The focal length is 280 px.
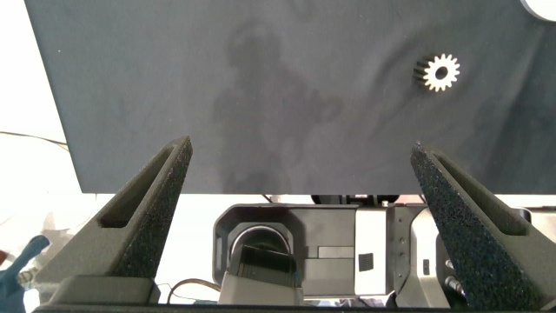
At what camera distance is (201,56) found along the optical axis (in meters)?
0.33

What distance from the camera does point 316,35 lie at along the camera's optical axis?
32.2cm

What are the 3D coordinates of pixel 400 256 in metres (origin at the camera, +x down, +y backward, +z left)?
(0.178, -0.494, -0.217)

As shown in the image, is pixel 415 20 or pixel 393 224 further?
pixel 393 224

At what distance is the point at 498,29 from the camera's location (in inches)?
12.92

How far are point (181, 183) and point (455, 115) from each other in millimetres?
378

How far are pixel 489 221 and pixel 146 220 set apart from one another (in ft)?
0.32

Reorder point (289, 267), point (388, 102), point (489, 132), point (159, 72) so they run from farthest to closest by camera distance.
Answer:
point (489, 132) > point (388, 102) > point (159, 72) > point (289, 267)

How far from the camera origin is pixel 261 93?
13.60 inches

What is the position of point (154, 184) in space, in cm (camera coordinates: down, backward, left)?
(0.9, -9.1, 4.0)

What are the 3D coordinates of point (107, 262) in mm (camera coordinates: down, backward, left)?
(25, -65, 40)

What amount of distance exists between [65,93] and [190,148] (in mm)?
308

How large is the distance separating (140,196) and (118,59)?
296 mm

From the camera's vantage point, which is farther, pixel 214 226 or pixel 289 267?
pixel 214 226

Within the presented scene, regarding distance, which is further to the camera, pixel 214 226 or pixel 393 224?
pixel 393 224

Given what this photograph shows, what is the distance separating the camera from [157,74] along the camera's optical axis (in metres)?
0.33

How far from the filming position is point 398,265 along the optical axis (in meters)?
0.50

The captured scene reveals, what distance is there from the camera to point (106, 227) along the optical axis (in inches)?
3.10

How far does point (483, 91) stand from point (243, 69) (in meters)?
0.30

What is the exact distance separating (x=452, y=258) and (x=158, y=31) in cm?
33.8

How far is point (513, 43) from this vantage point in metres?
0.34

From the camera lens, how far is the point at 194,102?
0.34 meters

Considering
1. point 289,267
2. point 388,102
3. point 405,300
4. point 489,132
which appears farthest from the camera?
point 405,300
